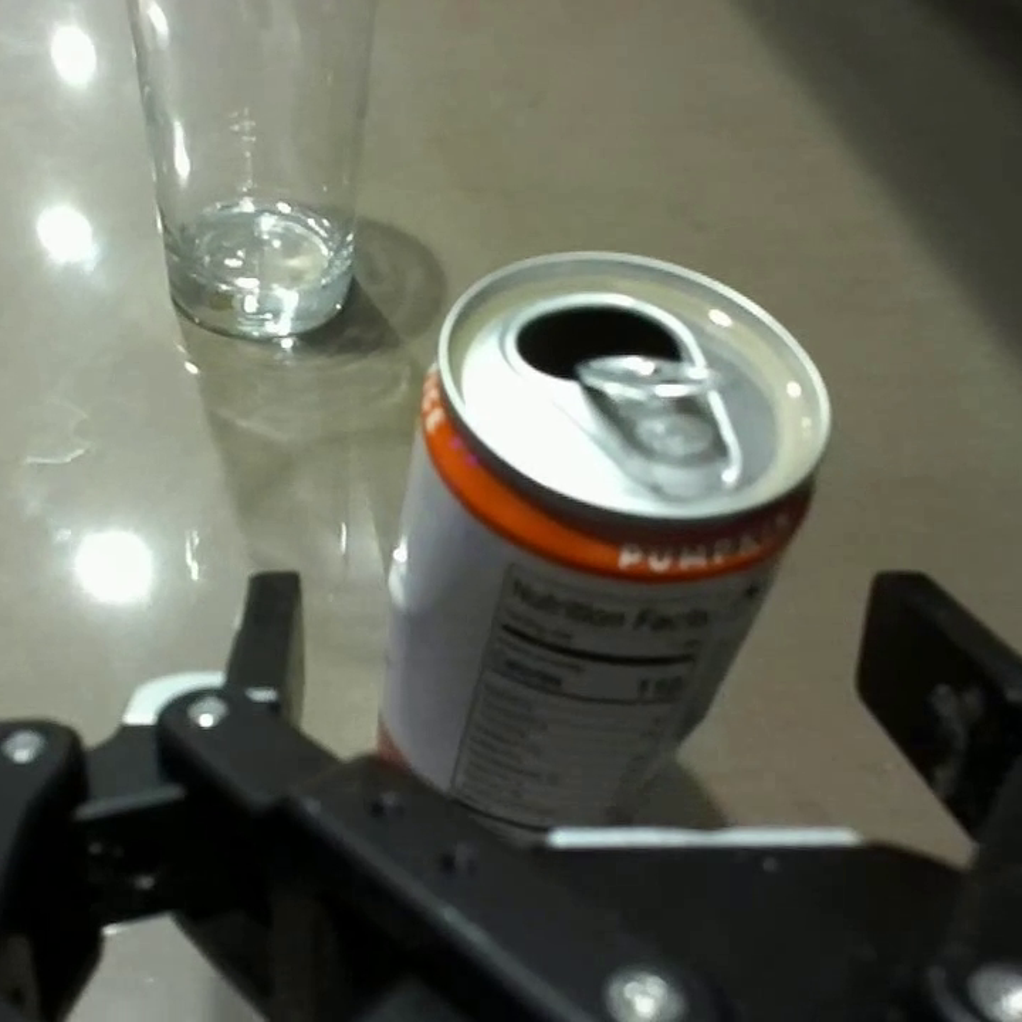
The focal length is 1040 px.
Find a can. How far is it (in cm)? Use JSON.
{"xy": [595, 554], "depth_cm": 13.9}
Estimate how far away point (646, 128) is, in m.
0.455
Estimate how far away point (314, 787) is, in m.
0.093
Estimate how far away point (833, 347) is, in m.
0.365
